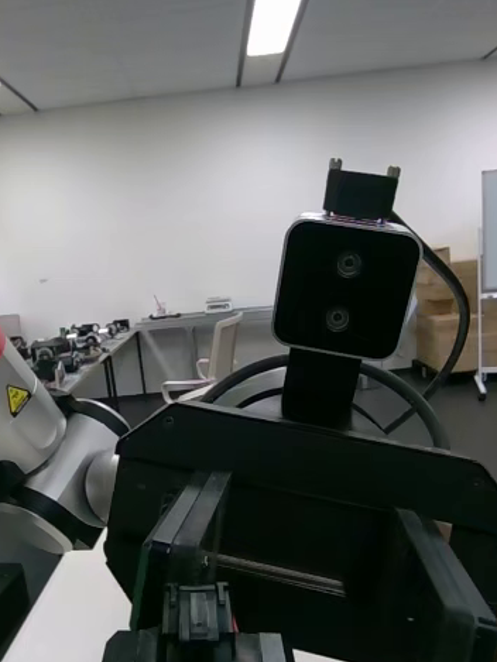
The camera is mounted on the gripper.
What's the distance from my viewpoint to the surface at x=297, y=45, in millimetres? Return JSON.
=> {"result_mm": 4241}
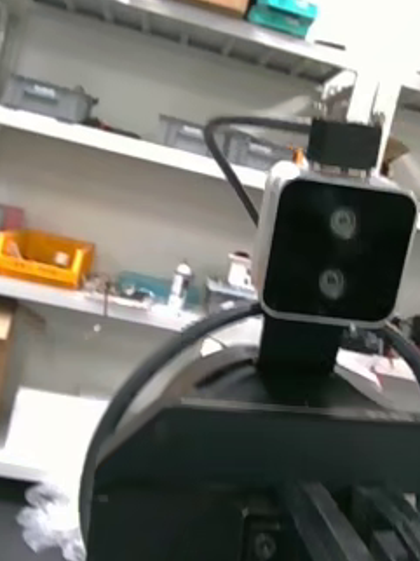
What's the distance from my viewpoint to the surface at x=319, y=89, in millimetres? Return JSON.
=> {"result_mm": 2862}
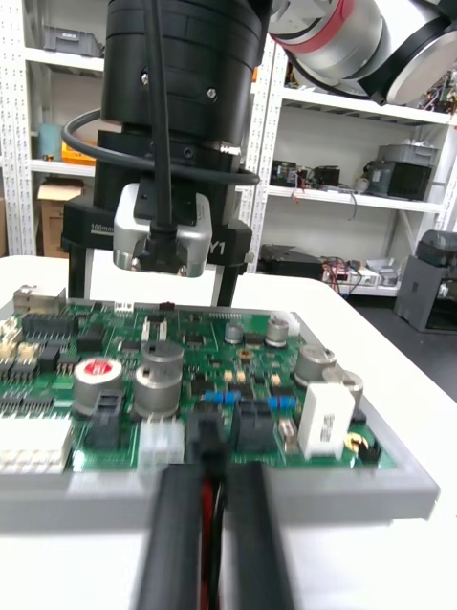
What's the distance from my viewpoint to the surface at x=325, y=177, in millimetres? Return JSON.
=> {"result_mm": 2844}
